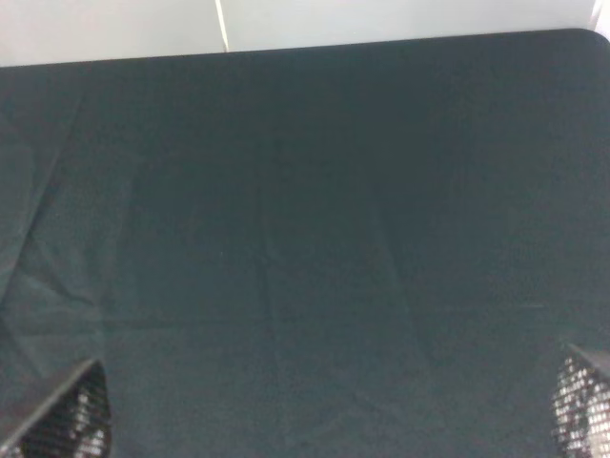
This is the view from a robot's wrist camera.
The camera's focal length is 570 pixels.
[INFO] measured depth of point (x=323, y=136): 560 millimetres
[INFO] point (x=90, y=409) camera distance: 112 millimetres
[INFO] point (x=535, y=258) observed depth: 449 millimetres
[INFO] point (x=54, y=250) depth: 486 millimetres
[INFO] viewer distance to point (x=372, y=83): 611 millimetres
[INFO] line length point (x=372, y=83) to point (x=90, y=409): 547 millimetres
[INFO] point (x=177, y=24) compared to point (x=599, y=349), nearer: Point (x=599, y=349)
